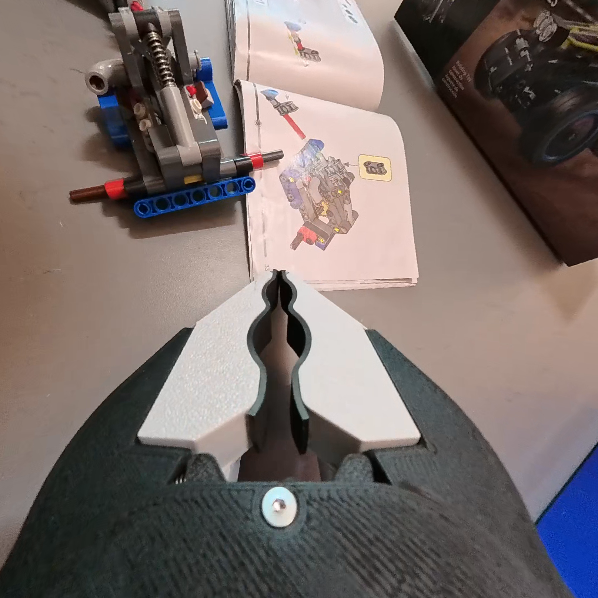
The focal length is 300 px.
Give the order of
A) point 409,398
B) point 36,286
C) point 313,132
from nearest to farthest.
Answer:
1. point 409,398
2. point 36,286
3. point 313,132

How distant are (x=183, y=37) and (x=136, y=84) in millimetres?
25

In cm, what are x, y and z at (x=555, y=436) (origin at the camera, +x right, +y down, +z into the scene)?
(16.5, 8.9, 20.5)

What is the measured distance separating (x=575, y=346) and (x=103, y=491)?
306mm

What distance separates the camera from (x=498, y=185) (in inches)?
10.23

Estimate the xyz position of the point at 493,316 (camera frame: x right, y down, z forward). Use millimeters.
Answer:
(131, 12, 214)

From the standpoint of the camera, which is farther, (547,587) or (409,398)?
(409,398)

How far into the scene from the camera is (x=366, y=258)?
18.0 centimetres

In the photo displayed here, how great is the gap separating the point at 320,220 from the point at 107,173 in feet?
0.363

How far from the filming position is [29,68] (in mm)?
135

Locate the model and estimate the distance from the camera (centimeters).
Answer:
[166,109], 11.0 centimeters

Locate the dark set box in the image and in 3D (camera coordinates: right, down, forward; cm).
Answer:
(524, 71), at (15.3, -15.6, 21.7)

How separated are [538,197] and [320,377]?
265 mm

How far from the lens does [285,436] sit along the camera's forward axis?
0.452 feet

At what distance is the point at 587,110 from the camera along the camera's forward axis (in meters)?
0.206

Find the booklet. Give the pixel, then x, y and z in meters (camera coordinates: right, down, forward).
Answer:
[327, 182], at (0.016, -0.068, 0.176)

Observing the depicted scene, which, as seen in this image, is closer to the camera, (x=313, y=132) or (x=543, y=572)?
(x=543, y=572)

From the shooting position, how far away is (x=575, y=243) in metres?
0.245

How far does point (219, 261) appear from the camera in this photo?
147 mm

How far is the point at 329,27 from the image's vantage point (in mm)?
205
